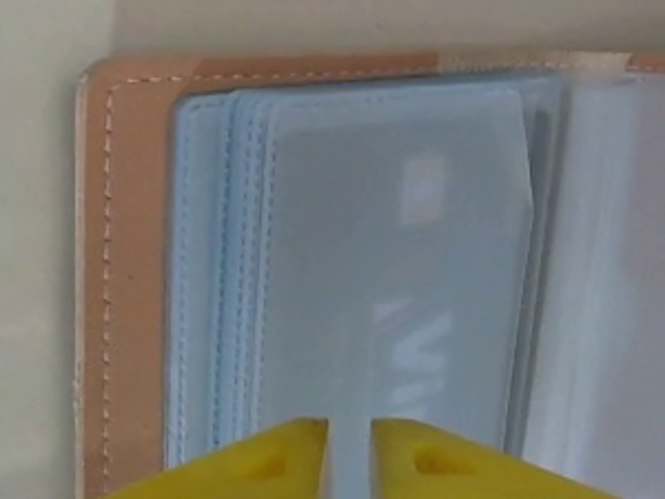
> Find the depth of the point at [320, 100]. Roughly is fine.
12cm
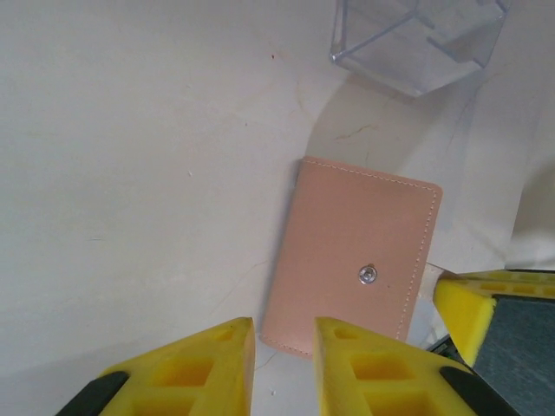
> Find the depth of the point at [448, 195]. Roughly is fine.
34cm
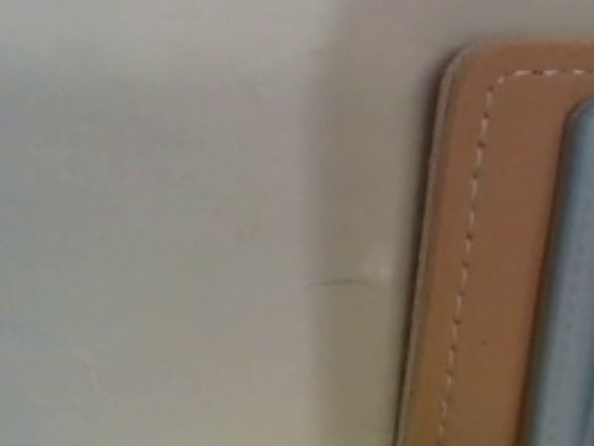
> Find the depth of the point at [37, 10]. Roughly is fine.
6cm
